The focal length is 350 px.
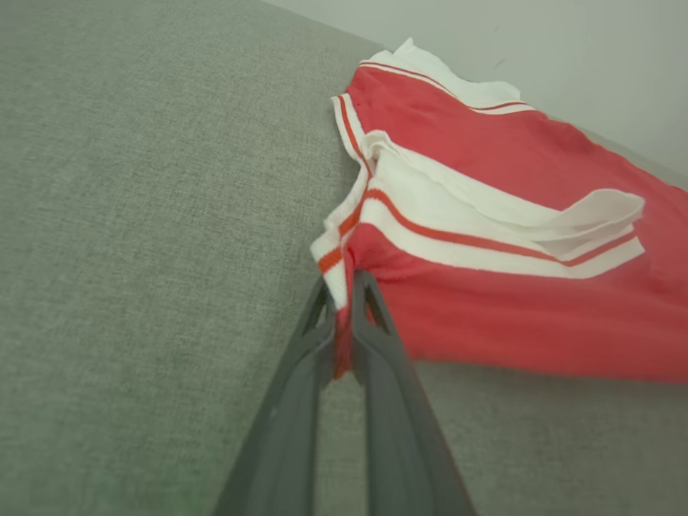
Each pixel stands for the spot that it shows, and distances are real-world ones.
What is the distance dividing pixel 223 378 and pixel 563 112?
700 millimetres

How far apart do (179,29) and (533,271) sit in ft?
0.88

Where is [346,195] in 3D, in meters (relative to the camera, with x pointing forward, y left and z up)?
(0.179, -0.001, 0.032)

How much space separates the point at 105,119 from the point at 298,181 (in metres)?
0.09

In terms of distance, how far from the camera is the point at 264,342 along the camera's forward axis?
4.98 inches

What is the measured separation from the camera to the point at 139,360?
111mm

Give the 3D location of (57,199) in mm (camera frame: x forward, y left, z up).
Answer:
(131, 111, 23)

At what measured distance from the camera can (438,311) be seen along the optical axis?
0.14 m

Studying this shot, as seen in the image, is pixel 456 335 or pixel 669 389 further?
pixel 669 389

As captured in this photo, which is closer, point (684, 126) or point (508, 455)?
point (508, 455)

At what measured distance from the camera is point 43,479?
0.294 feet

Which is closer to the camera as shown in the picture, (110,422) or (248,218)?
(110,422)

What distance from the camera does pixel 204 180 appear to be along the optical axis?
15.7 cm

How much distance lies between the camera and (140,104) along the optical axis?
0.17 meters

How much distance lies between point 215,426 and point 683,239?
0.34 metres

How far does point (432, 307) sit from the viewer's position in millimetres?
142

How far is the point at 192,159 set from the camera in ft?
0.53

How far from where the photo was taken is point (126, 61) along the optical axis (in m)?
0.19

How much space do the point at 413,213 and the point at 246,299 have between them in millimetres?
85

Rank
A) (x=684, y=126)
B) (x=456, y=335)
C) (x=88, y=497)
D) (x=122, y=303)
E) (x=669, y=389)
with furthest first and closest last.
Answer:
(x=684, y=126)
(x=669, y=389)
(x=456, y=335)
(x=122, y=303)
(x=88, y=497)

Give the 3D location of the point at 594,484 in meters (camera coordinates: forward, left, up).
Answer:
(0.138, -0.105, -0.095)

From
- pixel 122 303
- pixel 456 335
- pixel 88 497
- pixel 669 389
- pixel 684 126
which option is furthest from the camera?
pixel 684 126

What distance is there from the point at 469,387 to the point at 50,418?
0.15 m
